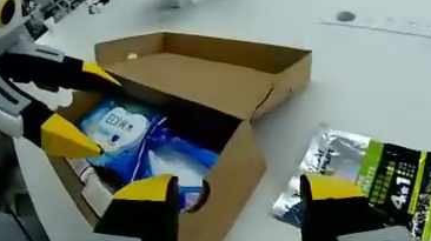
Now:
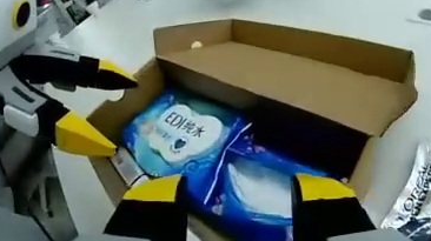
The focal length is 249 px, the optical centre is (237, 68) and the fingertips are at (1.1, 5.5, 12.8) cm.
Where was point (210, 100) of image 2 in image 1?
[140, 102]
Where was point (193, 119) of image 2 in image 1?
[126, 118]
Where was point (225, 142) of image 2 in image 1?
[146, 133]
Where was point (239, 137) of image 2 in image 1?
[156, 128]
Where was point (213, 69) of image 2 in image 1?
[142, 77]
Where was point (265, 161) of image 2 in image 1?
[176, 146]
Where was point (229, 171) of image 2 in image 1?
[148, 155]
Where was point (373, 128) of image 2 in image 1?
[246, 114]
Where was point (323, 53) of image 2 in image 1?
[235, 57]
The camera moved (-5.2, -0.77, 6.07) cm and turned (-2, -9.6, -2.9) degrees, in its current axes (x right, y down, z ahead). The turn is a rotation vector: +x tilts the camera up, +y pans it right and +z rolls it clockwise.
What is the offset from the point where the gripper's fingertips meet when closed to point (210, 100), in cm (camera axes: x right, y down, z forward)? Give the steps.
In image 1: (140, 102)
Lens distortion: too large to triangulate
Depth: about 29.3 cm
Right of the camera = (x - centre x) * depth / focal length = (210 - 237) * 29.3 / 249 = -3.2 cm
Down from the camera = (y - centre y) * depth / focal length = (100 - 68) * 29.3 / 249 = 3.8 cm
From the fingertips = (right, down, depth) - fingertips = (-3.2, 3.8, 29.3) - (1.1, 5.5, 12.8) = (-4.3, -1.7, 16.5) cm
Between the fingers? no
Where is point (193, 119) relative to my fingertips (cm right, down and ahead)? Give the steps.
In image 1: (126, 118)
Lens distortion: too large to triangulate
Depth: about 28.3 cm
Right of the camera: about -5.2 cm
Down from the camera: about 6.0 cm
From the fingertips = (right, down, depth) - fingertips = (-5.2, 6.0, 28.3) - (1.1, 5.5, 12.8) = (-6.3, 0.5, 15.5) cm
Between the fingers? no
